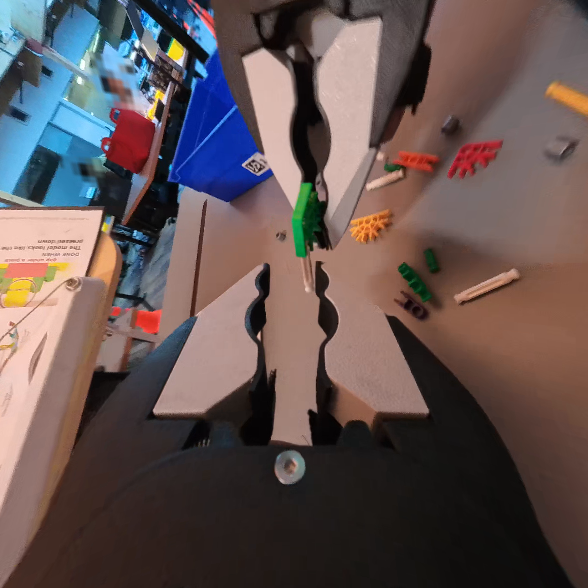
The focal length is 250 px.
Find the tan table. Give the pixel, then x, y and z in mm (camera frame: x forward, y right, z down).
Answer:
[479, 381], at (148, 108, 51)

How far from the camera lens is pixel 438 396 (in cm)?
6.7

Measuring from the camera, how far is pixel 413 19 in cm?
8.5

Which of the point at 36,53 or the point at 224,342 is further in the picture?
the point at 36,53

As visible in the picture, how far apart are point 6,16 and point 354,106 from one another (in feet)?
26.110

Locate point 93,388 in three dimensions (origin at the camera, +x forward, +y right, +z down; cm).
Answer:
(109.7, -87.9, 41.4)

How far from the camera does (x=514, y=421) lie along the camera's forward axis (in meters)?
0.134

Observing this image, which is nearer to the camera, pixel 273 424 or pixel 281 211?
pixel 273 424

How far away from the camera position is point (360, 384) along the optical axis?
7.0 cm

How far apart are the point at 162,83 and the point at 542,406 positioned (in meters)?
3.371

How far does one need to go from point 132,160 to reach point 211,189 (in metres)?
2.354

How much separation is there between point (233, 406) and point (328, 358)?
0.099 ft

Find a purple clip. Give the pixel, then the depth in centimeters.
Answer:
(411, 308), 18.1 centimeters

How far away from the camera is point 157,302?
135.65 inches

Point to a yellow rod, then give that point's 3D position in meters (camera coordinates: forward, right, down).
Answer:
(570, 99), at (0.145, 0.158, -0.112)

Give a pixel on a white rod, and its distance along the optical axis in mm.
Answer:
(486, 285), 152 mm

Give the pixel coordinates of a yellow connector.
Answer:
(370, 225)

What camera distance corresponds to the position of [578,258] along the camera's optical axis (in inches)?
5.18

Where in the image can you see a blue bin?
(213, 128)

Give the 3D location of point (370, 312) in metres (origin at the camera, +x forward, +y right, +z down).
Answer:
(0.096, 0.029, 0.007)

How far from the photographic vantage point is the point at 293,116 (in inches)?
4.74

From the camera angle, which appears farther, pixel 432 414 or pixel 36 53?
pixel 36 53

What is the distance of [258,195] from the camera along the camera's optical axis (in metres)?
0.390
